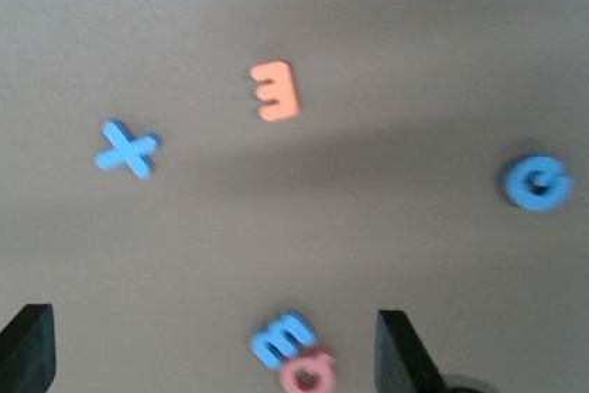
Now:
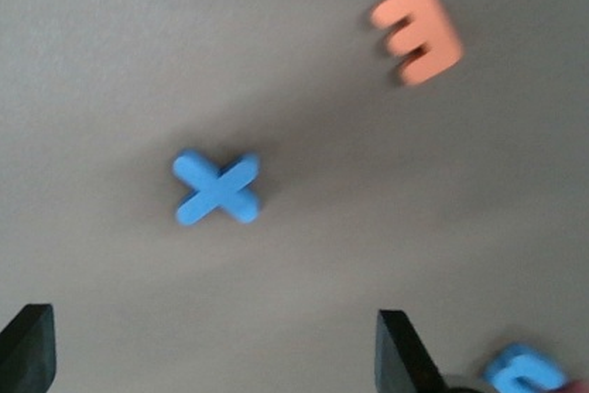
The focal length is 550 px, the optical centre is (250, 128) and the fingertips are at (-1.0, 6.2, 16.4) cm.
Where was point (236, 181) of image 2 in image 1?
[141, 149]
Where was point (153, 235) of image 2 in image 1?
[75, 169]
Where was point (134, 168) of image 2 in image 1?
[77, 122]
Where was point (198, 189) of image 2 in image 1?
[115, 146]
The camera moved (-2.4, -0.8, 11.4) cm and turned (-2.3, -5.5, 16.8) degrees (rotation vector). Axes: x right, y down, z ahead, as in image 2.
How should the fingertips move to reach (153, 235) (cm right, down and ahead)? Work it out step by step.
Same point in image 1: (75, 169)
Lens distortion: small
Without the rotation = (75, 169) rotated by (2.3, 5.5, -16.8) degrees = (147, 186)
Parallax in y = 186 - 235 = -49 px
Pixels from centre = 186 - 128 = 58 px
Depth = (focal length · move down - pixels from centre · move ahead) / parallax = (550 · (-0.8) - 58 · 11.4) / (-49) = (-440 - 661.2) / (-49) = -1101.2 / (-49) = 22.5 cm
Right of the camera = (x - centre x) · depth / focal length = (153 - 250) · 22.5 / 550 = -4.0 cm
Down from the camera = (y - centre y) · depth / focal length = (235 - 128) · 22.5 / 550 = 4.4 cm
Offset = (right, down, depth) - fingertips = (-4.0, 4.4, 22.5) - (-1.0, 6.2, 16.4) = (-3.0, -1.8, 6.1) cm
Between the fingers? no
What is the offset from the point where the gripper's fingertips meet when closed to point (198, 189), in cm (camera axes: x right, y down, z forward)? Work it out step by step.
Same point in image 1: (115, 146)
Lens distortion: small
Without the rotation = (115, 146) rotated by (2.3, 5.5, -16.8) degrees = (177, 154)
Parallax in y = 154 - 189 = -35 px
Pixels from centre = 154 - 128 = 26 px
Depth = (focal length · move down - pixels from centre · move ahead) / parallax = (550 · (-0.8) - 26 · 11.4) / (-35) = (-440 - 296.4) / (-35) = -736.4 / (-35) = 21.0 cm
Right of the camera = (x - centre x) · depth / focal length = (198 - 250) · 21.0 / 550 = -2.0 cm
Down from the camera = (y - centre y) · depth / focal length = (189 - 128) · 21.0 / 550 = 2.3 cm
Offset = (right, down, depth) - fingertips = (-2.0, 2.3, 21.0) - (-1.0, 6.2, 16.4) = (-1.0, -3.9, 4.6) cm
Between the fingers? no
